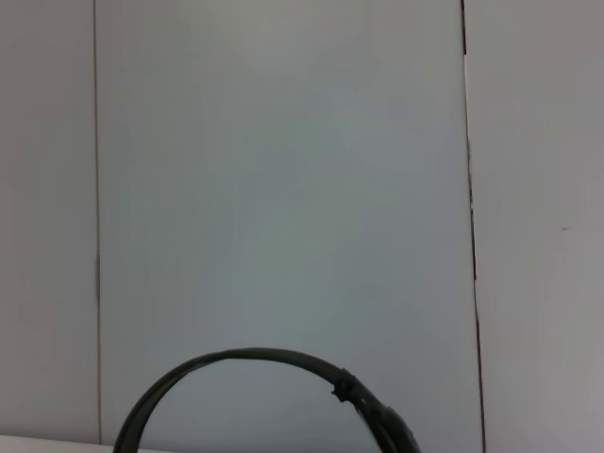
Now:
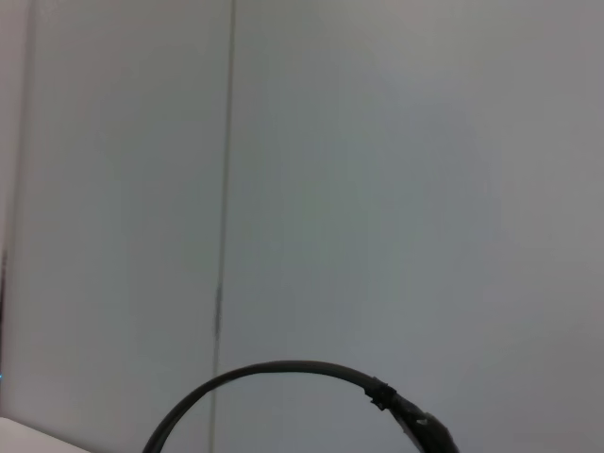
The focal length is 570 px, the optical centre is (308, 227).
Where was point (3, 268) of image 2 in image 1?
out of view
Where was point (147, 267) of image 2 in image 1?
[14, 246]
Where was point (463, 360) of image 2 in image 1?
[312, 286]
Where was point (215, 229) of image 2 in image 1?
[85, 204]
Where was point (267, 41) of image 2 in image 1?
[123, 32]
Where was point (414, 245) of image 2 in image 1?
[268, 201]
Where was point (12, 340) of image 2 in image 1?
out of view
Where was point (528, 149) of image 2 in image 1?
[347, 121]
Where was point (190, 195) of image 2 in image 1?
[55, 175]
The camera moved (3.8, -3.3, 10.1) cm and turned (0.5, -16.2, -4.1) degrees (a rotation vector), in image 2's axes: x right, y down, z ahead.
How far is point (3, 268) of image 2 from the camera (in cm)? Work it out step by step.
Match in image 1: out of view, so can't triangulate
Depth ≈ 77.8 cm
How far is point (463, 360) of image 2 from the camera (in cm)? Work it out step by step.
Match in image 1: (312, 286)
Lens distortion: small
Without the rotation = (312, 286) rotated by (-0.5, 16.2, 4.1) degrees = (473, 300)
Shift in y = 300 − 360 = -60 px
Pixels from centre = 300 − 227 = 73 px
Depth = (focal length × move down − pixels from centre × move ahead) ÷ shift = (570 × (-3.3) − 73 × 10.1) ÷ (-60) = (-1881 − 737.3) ÷ (-60) = -2618.3 ÷ (-60) = 43.6 cm
